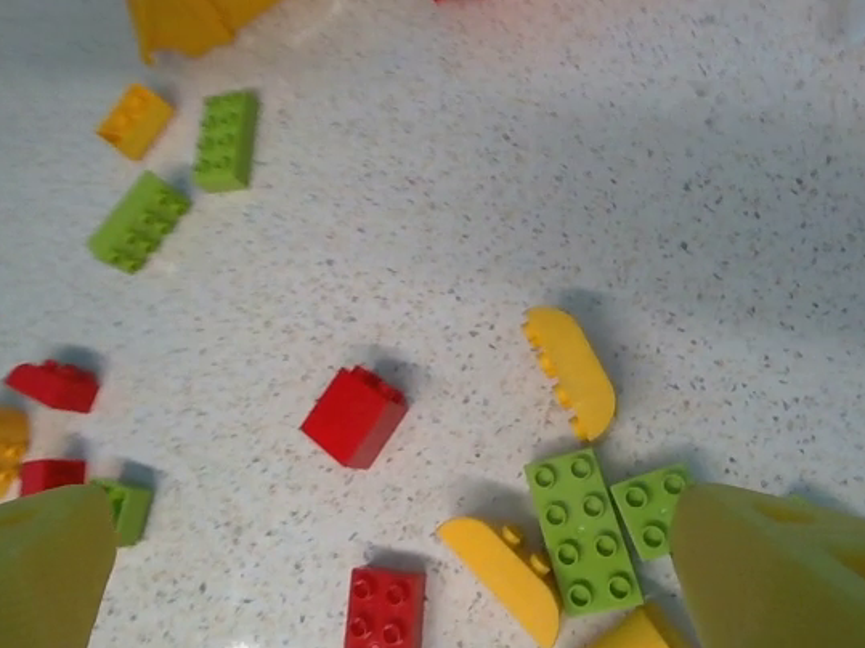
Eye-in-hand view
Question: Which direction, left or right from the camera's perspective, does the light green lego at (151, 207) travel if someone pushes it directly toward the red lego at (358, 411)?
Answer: right

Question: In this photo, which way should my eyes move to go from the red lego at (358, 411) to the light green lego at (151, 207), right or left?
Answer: left

